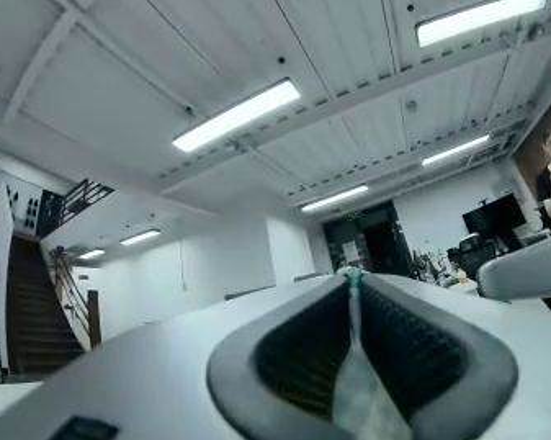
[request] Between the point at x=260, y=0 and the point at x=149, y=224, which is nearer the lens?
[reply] The point at x=260, y=0.
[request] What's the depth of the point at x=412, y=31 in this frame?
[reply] Approx. 1.49 metres.
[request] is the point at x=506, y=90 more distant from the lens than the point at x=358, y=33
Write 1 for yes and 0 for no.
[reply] 1
